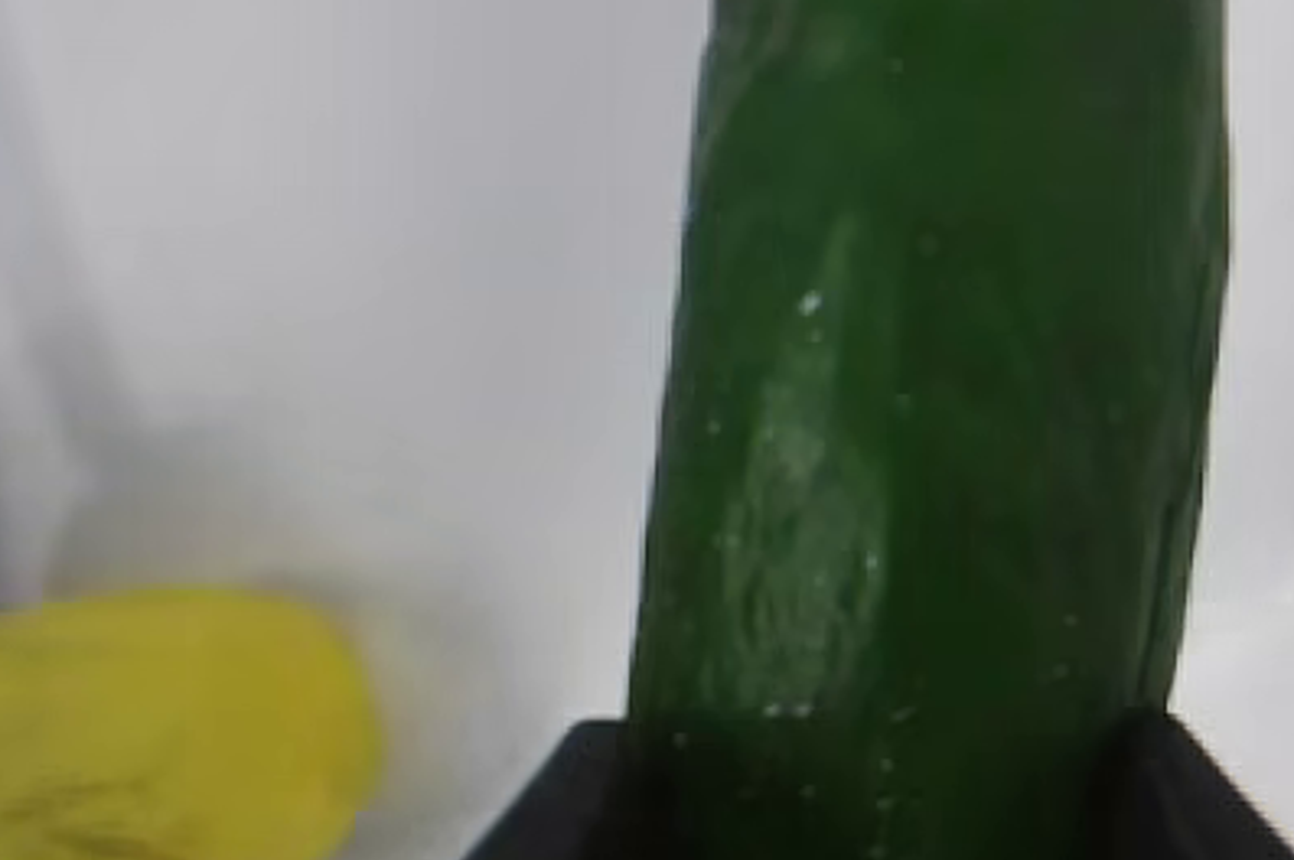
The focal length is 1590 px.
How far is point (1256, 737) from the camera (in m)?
0.241
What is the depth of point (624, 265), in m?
0.244
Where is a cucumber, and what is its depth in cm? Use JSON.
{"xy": [943, 392], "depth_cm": 10.4}
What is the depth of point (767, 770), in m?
0.107
